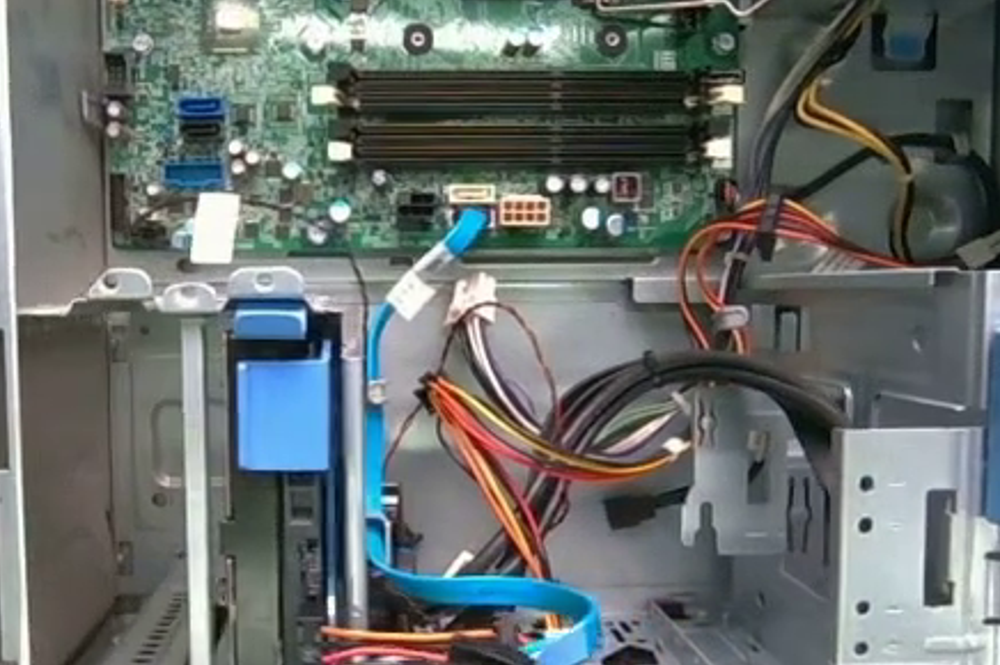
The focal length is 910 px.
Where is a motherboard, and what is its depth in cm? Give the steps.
Location: (361, 40)
Edges: (104, 22), (737, 22)
Size in the image = 737 - 104 = 633 px
Actual size ≈ 24.3 cm
Depth = focal length * actual size / size in the image = 910 * 24.3 / 633 = 34.9 cm
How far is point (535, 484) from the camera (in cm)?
31.2
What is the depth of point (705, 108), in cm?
34.7
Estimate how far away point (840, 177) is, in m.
0.362
